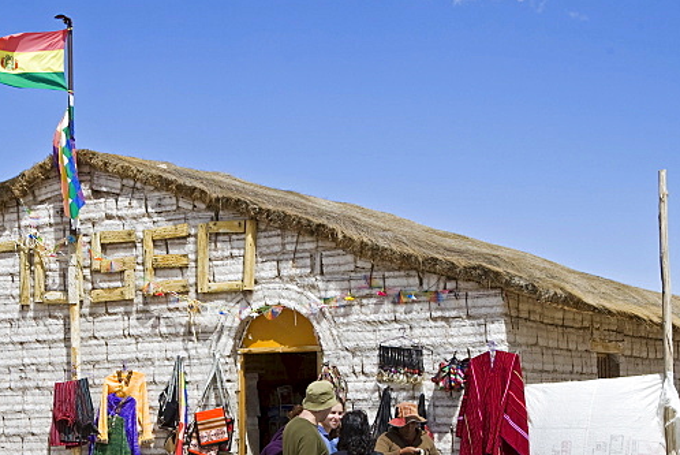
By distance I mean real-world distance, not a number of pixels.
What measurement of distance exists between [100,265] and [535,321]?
4.65 m

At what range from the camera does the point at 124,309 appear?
43.8 feet

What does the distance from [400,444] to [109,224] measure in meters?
4.62

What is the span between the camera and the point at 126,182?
13.6 meters

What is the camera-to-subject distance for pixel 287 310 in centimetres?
1283

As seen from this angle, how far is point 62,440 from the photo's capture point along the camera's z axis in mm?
13071

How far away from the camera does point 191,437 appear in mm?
12687

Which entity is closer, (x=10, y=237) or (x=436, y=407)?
(x=436, y=407)

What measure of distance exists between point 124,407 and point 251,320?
1.63 metres

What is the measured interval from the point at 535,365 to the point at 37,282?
5.47 m

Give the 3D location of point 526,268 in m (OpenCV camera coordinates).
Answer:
(1.91, 0.43, 13.11)

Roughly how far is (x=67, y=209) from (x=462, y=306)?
4.53 metres

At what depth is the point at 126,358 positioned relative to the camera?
13270 mm

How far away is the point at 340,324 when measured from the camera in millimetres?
12382

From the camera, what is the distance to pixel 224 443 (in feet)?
41.4

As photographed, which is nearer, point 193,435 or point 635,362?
point 193,435

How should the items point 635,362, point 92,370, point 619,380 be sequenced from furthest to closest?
point 635,362
point 92,370
point 619,380

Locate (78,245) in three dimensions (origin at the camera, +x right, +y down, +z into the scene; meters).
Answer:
(-2.86, 0.19, 13.59)

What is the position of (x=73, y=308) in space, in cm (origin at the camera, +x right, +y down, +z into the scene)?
(-285, 86, 1322)

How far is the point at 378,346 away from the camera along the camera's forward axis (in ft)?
39.9

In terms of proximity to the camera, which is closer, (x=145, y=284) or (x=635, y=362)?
(x=145, y=284)

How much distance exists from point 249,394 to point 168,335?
3.49 feet

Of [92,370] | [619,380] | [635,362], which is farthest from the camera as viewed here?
[635,362]
